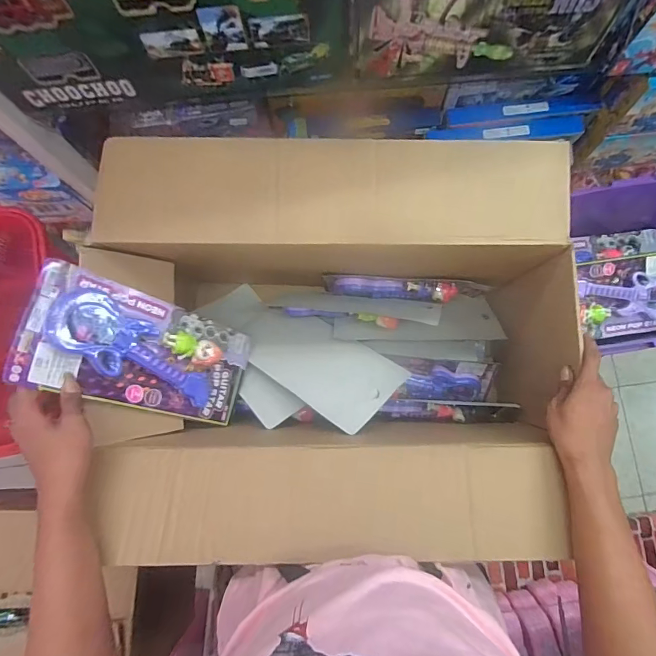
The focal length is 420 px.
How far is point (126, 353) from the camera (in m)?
0.57
